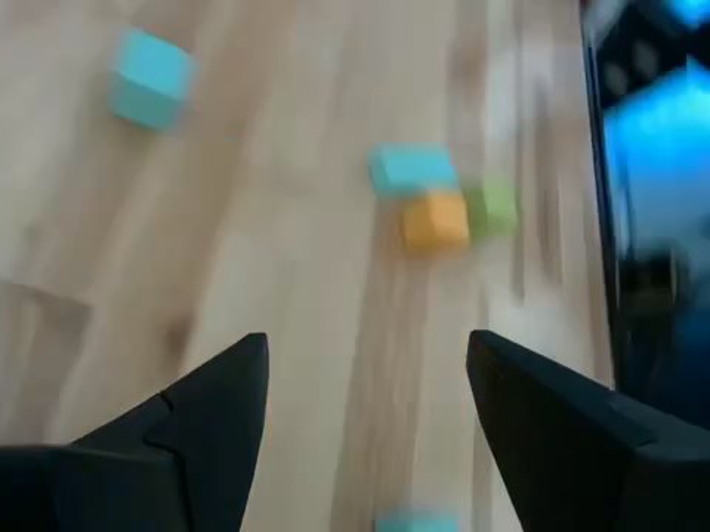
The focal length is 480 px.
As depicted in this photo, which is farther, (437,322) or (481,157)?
(481,157)

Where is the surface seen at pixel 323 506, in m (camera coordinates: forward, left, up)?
(0.229, 0.016, -0.116)

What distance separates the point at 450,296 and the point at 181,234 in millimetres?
175

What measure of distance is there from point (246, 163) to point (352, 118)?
9.1 cm

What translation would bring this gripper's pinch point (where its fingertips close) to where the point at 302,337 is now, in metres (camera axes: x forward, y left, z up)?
(0.142, 0.031, -0.018)

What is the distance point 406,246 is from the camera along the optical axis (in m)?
0.309

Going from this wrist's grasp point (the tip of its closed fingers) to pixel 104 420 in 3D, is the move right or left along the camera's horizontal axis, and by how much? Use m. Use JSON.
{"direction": "left", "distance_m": 0.107}

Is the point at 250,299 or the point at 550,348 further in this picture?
the point at 550,348

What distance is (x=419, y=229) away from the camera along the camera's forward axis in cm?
29.7

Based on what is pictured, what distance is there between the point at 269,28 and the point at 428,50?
0.471 ft

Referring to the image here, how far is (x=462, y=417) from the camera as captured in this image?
292 millimetres

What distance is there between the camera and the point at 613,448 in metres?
0.062

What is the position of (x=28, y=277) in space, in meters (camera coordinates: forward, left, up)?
(0.191, 0.137, -0.005)

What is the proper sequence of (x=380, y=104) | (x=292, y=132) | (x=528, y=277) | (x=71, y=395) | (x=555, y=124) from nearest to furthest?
(x=71, y=395), (x=292, y=132), (x=380, y=104), (x=528, y=277), (x=555, y=124)

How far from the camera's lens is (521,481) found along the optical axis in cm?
8.5

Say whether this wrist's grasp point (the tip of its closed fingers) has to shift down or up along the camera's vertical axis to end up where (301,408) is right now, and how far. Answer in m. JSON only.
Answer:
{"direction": "down", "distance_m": 0.051}

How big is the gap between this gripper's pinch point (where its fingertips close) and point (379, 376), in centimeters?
16.6

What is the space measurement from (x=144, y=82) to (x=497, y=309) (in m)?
0.259

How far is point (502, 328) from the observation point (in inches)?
13.20

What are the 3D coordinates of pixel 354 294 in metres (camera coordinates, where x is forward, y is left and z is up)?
(0.278, 0.001, -0.017)

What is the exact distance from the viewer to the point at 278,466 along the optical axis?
0.224m

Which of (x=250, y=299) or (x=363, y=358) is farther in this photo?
(x=363, y=358)

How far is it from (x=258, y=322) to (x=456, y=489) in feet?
0.488

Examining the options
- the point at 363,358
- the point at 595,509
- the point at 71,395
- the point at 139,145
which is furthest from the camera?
the point at 363,358

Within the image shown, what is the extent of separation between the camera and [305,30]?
1.068 ft

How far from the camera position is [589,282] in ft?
1.343

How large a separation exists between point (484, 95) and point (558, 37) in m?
0.186
